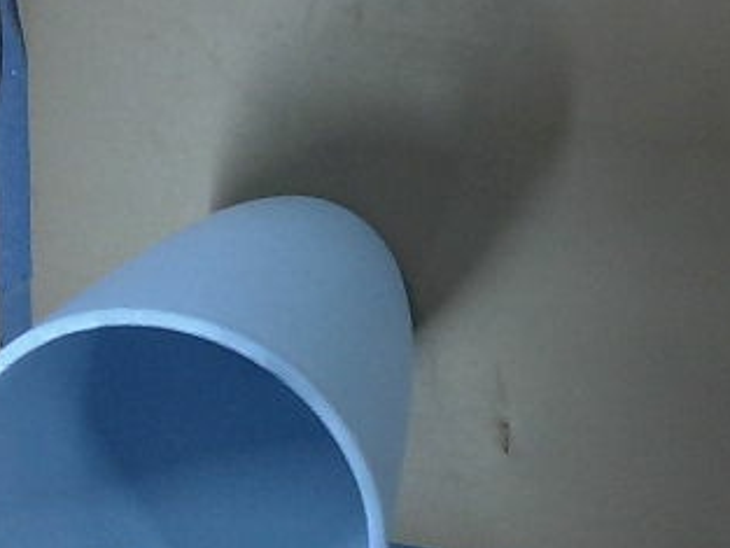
depth from camera for the spot at (297, 211)
(Unit: cm) Tell me briefly.
=> Seen from the camera, the spot at (297, 211) lies at a depth of 26.1 cm.
10 cm — is the spot at (131, 318) closer than that to the camera? Write 1 for yes and 0 for no.
=> 0
Is the spot at (591, 31) less than 20 cm from the camera? Write 1 for yes and 0 for no.
=> 0
